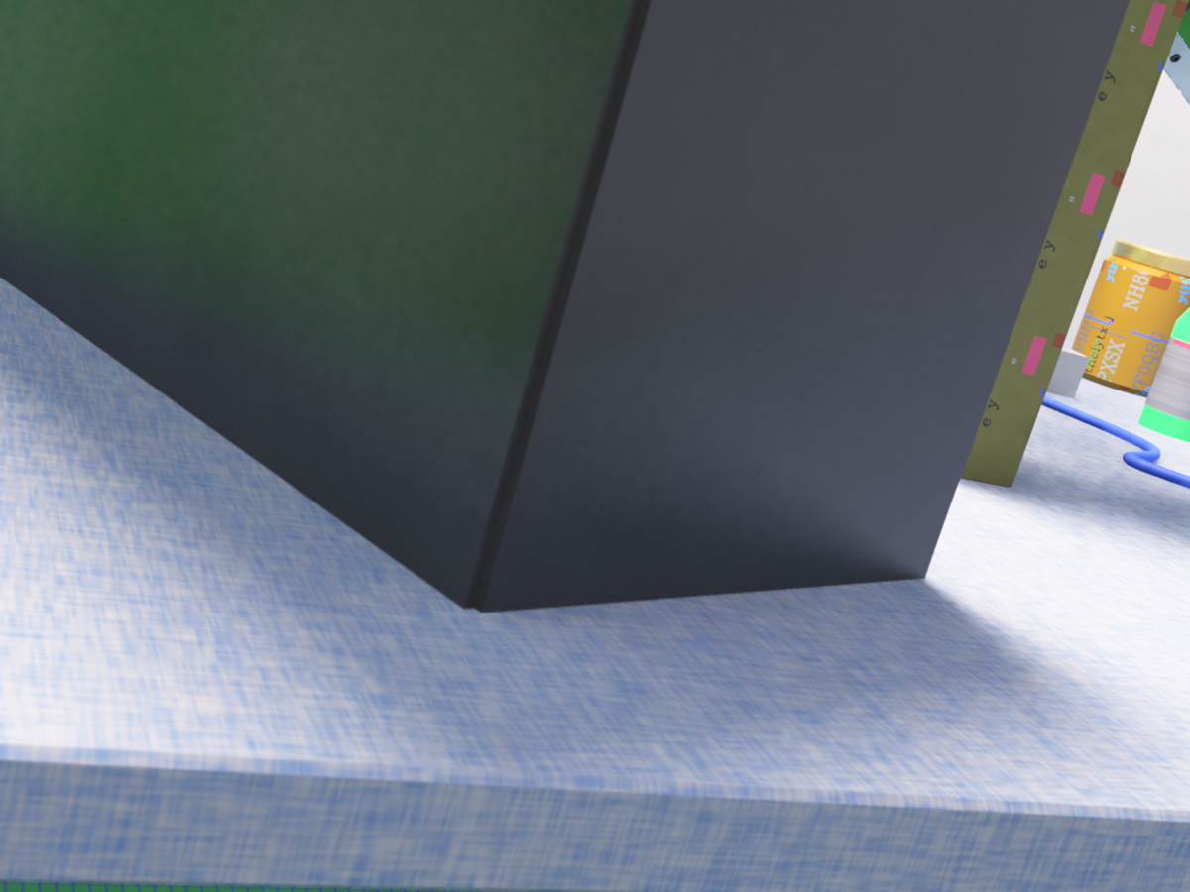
point (1027, 370) observed depth: 69.6 cm
further back: the jar seen at (1132, 316) or point (1168, 162): point (1168, 162)
point (109, 786)-point (660, 103) closer to camera: point (109, 786)
depth reading for point (605, 385): 36.8 cm
point (1010, 301) depth: 48.5 cm
sensor-to-point (518, 48) distance: 35.8 cm
